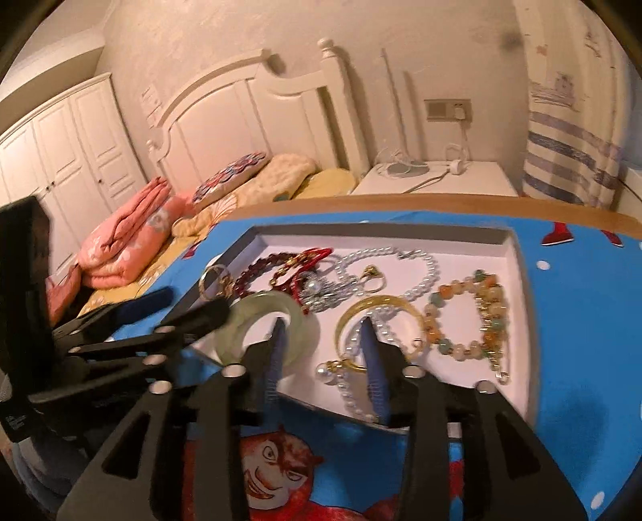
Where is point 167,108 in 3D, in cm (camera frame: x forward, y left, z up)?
(106.5, 95.4, 96.1)

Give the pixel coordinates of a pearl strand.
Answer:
(344, 385)

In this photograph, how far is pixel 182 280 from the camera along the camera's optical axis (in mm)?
310

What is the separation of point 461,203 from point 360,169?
0.737 m

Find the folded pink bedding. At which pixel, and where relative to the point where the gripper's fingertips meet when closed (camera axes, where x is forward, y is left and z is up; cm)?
(124, 238), offset (65.8, 82.7, 14.7)

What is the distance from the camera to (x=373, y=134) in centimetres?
88.0

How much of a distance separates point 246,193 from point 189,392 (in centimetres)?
83.5

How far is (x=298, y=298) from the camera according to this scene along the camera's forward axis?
0.205 meters

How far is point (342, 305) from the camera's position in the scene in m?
0.202

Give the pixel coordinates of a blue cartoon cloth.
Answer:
(582, 321)

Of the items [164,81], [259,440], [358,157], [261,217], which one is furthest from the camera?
[164,81]

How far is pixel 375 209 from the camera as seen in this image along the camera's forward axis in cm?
31.2

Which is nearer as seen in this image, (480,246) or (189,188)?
(480,246)

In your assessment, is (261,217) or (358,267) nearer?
(358,267)

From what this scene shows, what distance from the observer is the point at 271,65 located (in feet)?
2.653

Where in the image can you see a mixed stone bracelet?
(469, 317)

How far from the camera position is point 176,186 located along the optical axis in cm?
155.1

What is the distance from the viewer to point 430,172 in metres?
0.740

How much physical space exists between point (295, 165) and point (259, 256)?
754mm

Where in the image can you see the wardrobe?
(68,140)

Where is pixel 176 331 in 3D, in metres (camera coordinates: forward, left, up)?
(0.104, 0.072, -0.033)

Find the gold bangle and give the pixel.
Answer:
(382, 301)

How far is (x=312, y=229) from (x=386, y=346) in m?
0.194
